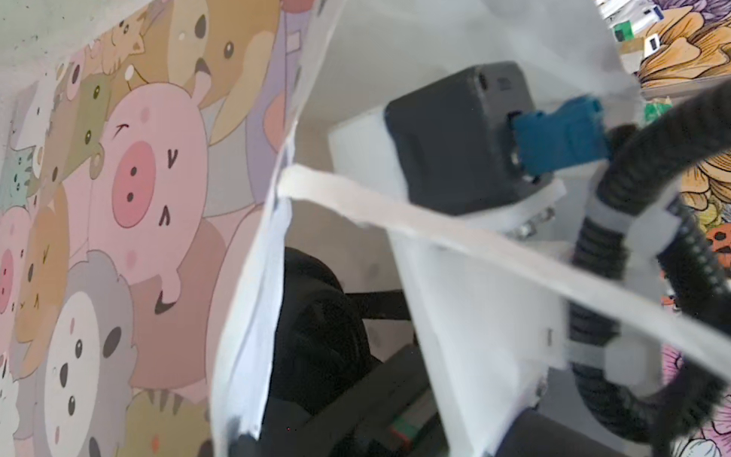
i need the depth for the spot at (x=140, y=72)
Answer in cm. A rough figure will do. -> 15 cm
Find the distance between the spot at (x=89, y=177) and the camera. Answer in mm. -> 156 mm
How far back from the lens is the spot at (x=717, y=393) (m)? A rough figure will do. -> 0.12 m
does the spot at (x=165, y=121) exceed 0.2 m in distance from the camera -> no
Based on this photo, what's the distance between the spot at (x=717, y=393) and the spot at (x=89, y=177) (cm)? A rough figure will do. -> 17 cm
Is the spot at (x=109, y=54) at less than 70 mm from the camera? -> no
